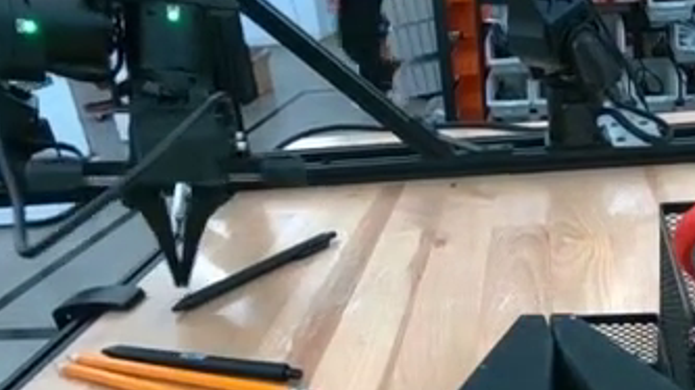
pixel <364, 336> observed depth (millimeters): 432
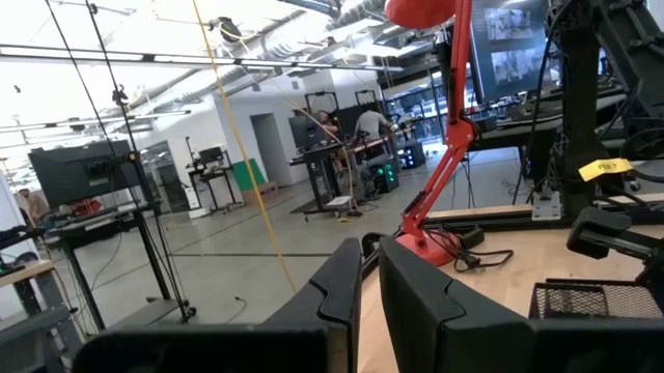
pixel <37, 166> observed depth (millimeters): 2036
